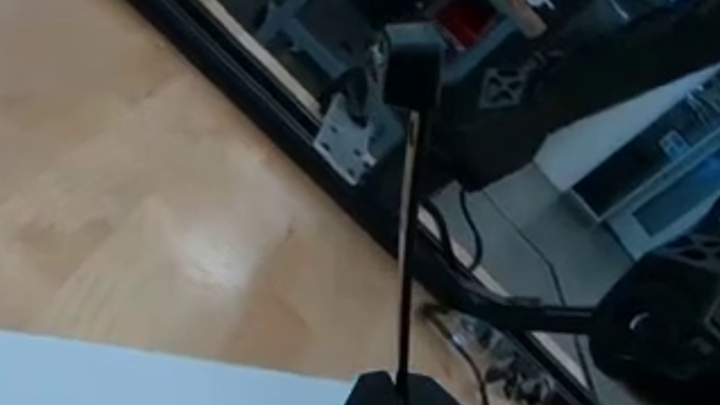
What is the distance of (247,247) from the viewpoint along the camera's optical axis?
0.45 metres

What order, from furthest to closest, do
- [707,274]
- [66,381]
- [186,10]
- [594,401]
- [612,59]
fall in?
[594,401], [186,10], [612,59], [707,274], [66,381]

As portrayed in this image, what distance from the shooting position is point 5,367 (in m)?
0.25

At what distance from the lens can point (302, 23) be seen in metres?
2.82

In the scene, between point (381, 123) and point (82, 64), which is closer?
point (82, 64)

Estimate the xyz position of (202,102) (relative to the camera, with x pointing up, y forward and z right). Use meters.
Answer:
(0.072, 0.549, -0.116)

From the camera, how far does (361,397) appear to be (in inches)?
3.75

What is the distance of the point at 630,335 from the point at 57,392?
0.819 feet

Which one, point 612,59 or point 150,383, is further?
point 612,59

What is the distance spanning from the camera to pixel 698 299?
1.081 feet

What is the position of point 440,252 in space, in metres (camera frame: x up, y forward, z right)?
(-0.045, 0.653, 0.071)

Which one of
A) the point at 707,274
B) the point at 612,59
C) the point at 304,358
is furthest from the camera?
the point at 612,59

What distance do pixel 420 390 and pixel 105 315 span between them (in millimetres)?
245

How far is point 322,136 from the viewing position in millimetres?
638

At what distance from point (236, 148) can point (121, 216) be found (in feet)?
0.59

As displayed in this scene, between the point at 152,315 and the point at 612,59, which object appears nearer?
the point at 152,315

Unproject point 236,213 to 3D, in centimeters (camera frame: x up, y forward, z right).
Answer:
(-0.8, 47.1, -7.9)

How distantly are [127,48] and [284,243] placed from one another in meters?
0.17

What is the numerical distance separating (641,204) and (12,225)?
4850 millimetres

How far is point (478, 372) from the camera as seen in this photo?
58.2 cm

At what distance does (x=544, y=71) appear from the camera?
557 mm

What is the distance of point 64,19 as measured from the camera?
1.545 ft

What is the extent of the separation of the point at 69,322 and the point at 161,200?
131 mm
